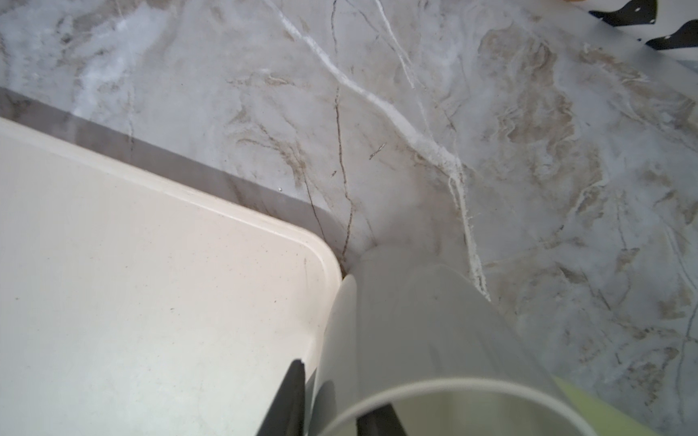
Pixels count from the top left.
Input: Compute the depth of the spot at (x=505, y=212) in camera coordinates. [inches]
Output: 7.5
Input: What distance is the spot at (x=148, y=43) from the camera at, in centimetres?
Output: 15.5
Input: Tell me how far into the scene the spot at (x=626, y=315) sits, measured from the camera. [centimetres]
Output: 20.6
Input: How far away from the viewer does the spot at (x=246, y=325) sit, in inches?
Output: 6.5
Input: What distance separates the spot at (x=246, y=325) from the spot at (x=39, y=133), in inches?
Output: 6.1
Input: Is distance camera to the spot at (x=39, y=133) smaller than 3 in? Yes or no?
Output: no
